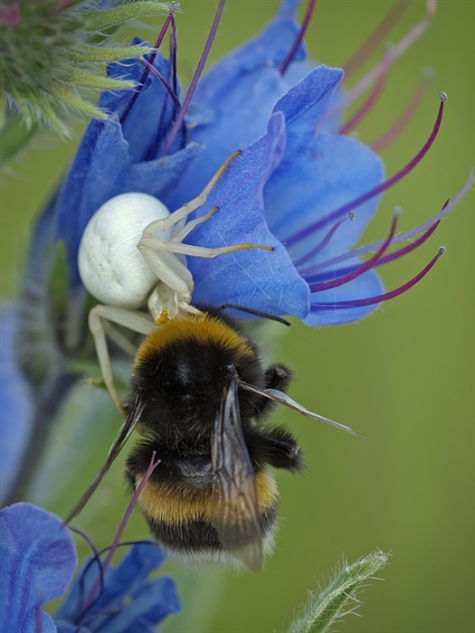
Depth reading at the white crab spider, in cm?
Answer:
8.1
